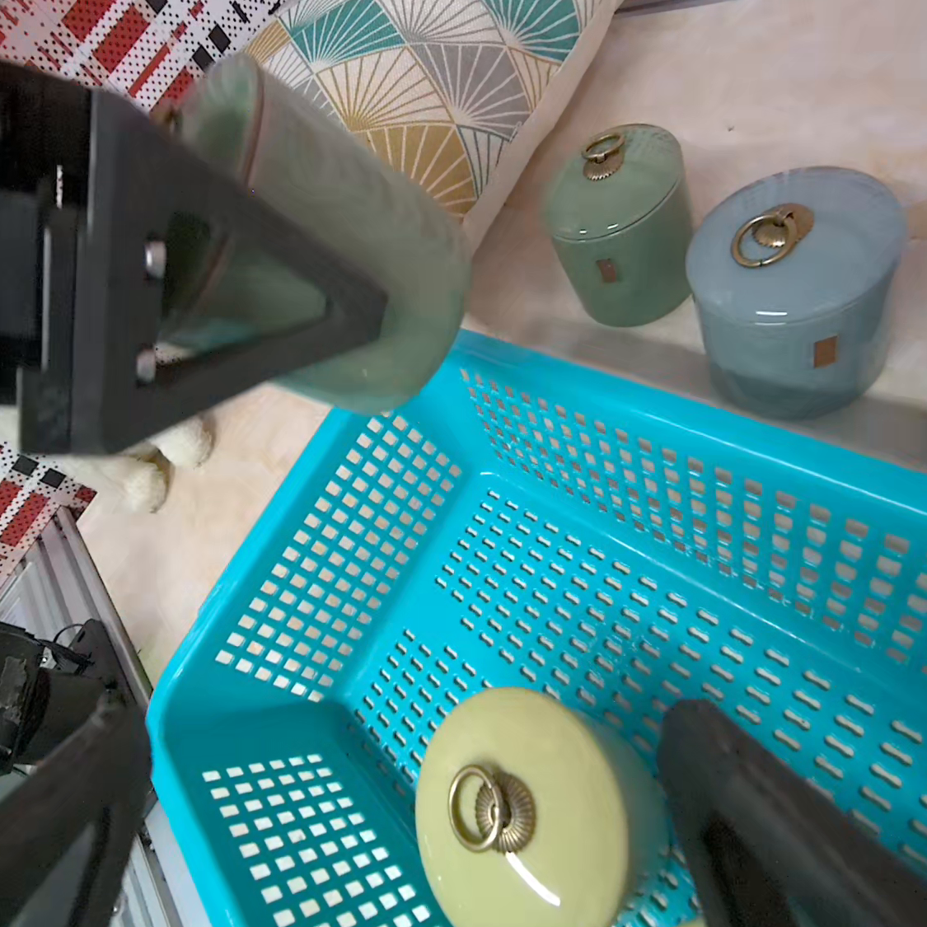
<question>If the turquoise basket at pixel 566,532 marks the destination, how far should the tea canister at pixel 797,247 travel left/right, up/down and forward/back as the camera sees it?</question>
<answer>Left by 2.7 in, down by 5.0 in and forward by 3.7 in.</answer>
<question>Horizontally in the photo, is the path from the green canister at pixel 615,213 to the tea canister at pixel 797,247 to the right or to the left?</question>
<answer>Right.</answer>
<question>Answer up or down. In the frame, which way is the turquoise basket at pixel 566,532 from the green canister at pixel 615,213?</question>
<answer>Down.</answer>
